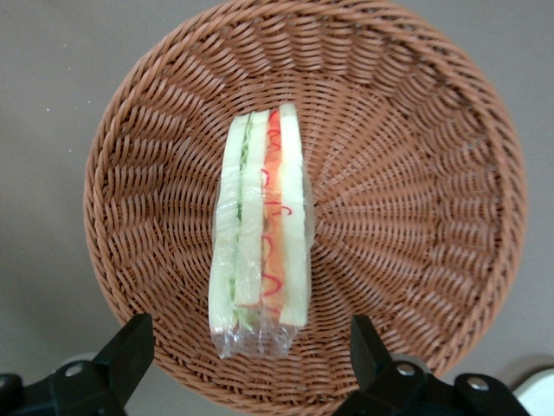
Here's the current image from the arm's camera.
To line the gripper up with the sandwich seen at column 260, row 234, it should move 0.1 inches to the right and 1.5 inches up.
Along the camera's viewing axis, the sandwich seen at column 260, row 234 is 6.8 inches out.
